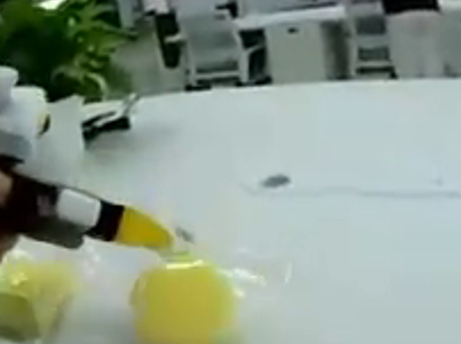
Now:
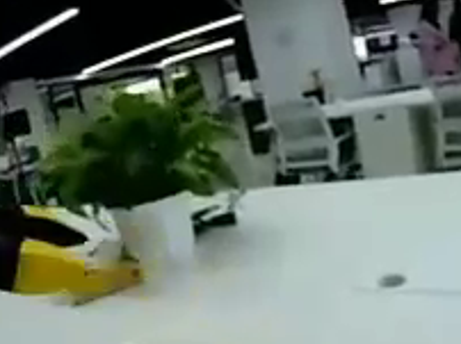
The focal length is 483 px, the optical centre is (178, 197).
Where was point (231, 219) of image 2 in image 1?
[124, 124]
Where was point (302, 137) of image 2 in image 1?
[212, 49]
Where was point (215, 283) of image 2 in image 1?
[102, 186]
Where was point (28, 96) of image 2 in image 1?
out of view
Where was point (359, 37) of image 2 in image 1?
out of view
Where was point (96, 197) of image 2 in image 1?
out of view
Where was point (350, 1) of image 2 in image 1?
out of view
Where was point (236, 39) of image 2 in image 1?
out of view
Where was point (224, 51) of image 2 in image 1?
out of view
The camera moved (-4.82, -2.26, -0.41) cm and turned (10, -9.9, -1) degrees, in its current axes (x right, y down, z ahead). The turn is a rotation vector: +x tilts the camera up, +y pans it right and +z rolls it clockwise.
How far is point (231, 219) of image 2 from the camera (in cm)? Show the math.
Match in image 1: (124, 124)
Lens distortion: small
With the camera's turn undone = (124, 124) rotated by (-10, 9.9, 1) degrees = (209, 209)
Parallax in x = 209 − 231 = -22 px
Pixels from centre = 209 − 178 = 31 px
Depth = (focal length × move right − pixels from centre × move ahead) ÷ parallax = (483 × (-4.82) − 31 × (-0.41)) ÷ (-22) = (-2328.06 − (-12.71)) ÷ (-22) = -2315.35 ÷ (-22) = 105.2 cm
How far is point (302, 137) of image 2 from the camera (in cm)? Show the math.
Match in image 1: (212, 49)
Lens distortion: too large to triangulate
Depth by eye ≈ 350.0 cm
